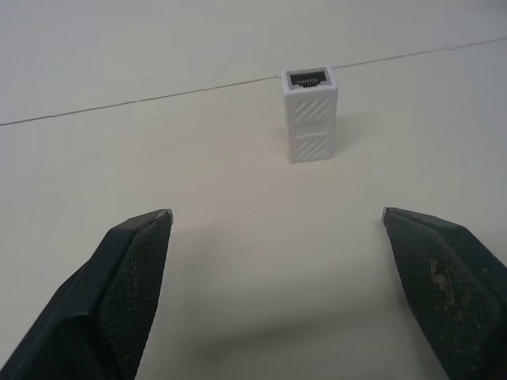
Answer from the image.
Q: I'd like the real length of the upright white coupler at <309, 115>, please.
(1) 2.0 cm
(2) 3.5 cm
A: 2
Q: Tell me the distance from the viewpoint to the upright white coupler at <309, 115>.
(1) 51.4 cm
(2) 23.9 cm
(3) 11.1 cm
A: 3
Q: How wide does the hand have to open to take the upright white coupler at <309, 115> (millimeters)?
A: 18 mm
